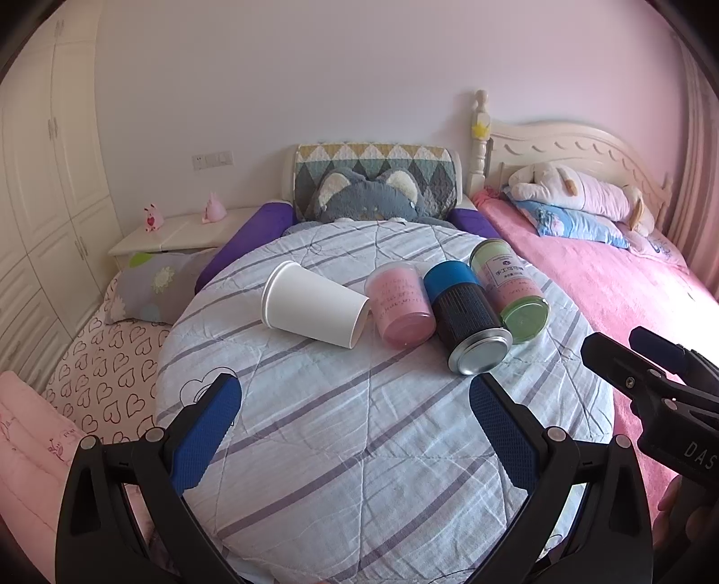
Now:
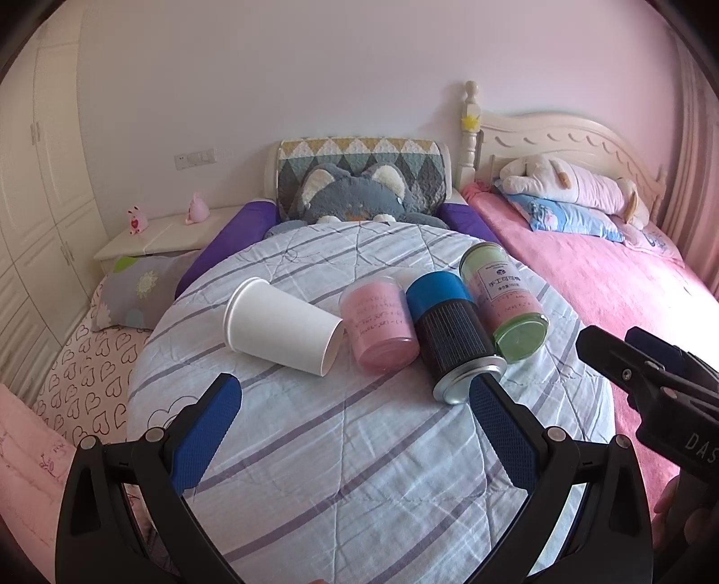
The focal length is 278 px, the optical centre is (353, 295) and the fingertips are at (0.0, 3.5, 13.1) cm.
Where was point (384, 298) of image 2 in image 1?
[406, 281]
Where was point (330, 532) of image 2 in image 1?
[358, 486]
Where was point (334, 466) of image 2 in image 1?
[361, 426]
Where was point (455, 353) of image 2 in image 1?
[467, 325]
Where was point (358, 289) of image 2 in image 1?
[382, 273]
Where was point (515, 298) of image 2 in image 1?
[519, 284]
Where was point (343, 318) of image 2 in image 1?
[369, 297]
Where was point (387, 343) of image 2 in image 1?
[408, 317]
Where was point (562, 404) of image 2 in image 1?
[563, 380]
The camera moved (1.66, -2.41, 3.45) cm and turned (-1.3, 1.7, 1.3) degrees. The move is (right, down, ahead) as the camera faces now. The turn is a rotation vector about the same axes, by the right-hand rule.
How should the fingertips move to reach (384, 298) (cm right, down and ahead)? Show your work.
In image 1: (406, 281)
Lens distortion: small
With the camera's turn undone = (406, 281) rotated by (1.3, -1.7, -1.3) degrees = (397, 274)
Disparity in y = 274 − 298 = -24 px
Pixels from centre = 274 − 295 = -21 px
Depth = (focal length × move down − pixels from centre × move ahead) / disparity = (278 × (-2.41) − (-21) × 3.45) / (-24) = (-669.98 − (-72.45)) / (-24) = -597.53 / (-24) = 24.9 cm
Right of the camera = (x − centre x) × depth / focal length = (384 − 353) × 24.9 / 278 = 2.8 cm
Down from the camera = (y − centre y) × depth / focal length = (298 − 295) × 24.9 / 278 = 0.3 cm
From the fingertips = (right, down, depth) − fingertips = (2.8, 0.3, 24.9) − (0.0, 3.5, 13.1) = (2.8, -3.2, 11.8) cm
Would closing now pinch that exact spot? no
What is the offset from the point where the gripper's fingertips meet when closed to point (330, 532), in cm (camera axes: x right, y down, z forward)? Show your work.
In image 1: (358, 486)
Lens distortion: too large to triangulate
Depth ≈ 13.4 cm
Right of the camera ≈ -1.5 cm
Down from the camera ≈ 15.8 cm
From the fingertips = (right, down, depth) − fingertips = (-1.5, 15.8, 13.4) − (0.0, 3.5, 13.1) = (-1.5, 12.3, 0.3) cm
Would closing now pinch that exact spot? no
